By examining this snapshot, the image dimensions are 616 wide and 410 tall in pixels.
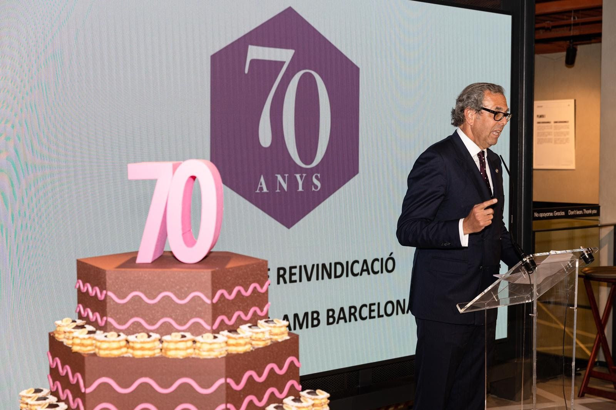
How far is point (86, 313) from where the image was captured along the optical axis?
6.33ft

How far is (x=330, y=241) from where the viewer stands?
351cm

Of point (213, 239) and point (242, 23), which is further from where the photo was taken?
point (242, 23)

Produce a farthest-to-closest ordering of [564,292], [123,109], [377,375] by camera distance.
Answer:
[377,375] > [123,109] > [564,292]

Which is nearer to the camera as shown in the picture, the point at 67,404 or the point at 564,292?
the point at 67,404

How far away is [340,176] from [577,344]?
2.65 m

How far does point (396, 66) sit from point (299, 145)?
2.55ft

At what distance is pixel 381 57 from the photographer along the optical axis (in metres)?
3.70

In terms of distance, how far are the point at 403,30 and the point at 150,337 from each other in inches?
102

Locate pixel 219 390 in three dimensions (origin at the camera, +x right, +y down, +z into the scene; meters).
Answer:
(-0.21, 0.45, 1.69)

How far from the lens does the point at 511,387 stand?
238 cm

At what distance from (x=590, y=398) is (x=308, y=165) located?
248 centimetres

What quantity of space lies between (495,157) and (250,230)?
45.5 inches

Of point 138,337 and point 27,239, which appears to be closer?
point 138,337

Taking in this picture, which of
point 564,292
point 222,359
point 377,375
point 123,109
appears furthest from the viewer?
point 377,375

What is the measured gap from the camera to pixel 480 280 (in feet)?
9.05

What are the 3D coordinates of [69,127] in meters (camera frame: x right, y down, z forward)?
(-0.97, -0.31, 2.81)

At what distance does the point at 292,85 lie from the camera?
11.1 feet

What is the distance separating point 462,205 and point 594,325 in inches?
115

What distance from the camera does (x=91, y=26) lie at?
2.87m

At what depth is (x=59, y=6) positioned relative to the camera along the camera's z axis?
2.80 meters

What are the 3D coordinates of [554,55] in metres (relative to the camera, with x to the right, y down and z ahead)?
(3.40, -2.07, 9.60)

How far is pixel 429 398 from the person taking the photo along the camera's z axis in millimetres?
2750
